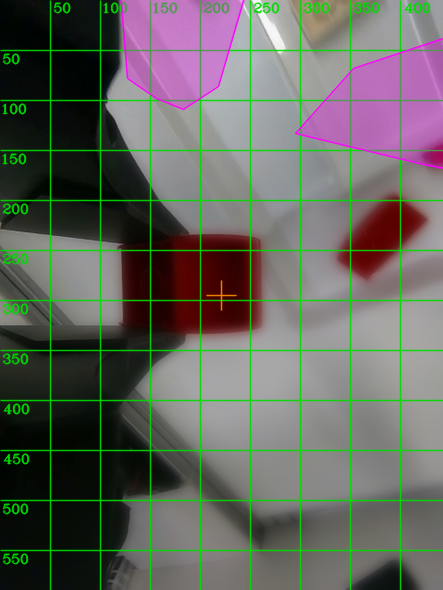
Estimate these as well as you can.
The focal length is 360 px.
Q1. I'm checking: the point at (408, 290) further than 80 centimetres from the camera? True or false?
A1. False

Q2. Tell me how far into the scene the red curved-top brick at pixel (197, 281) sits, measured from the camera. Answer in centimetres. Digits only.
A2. 12.5

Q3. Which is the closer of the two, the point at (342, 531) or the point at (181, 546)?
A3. point at (342, 531)

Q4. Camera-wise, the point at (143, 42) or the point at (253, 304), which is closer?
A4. point at (253, 304)

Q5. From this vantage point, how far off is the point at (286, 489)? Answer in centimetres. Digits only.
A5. 48.7

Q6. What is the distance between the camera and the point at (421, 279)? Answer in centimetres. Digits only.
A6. 30.5

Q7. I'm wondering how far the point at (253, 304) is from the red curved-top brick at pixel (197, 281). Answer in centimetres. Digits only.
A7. 2.1

